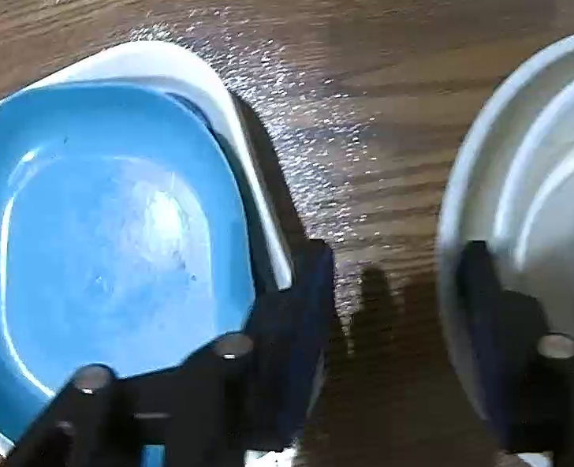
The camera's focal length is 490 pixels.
- The spot at pixel [75, 106] is how far from the spot at pixel [195, 375]? (Unit: meters)
= 0.120
- Find the distance between the spot at pixel [270, 223] and the camera. (Unit: meters)
= 0.146
- Distance from the spot at pixel [461, 94] to the spot at pixel [270, 223]? (Unit: meters)
= 0.089
- Between the spot at pixel [547, 337] and the spot at pixel [322, 197], what's the distance? (Unit: meters)
= 0.108
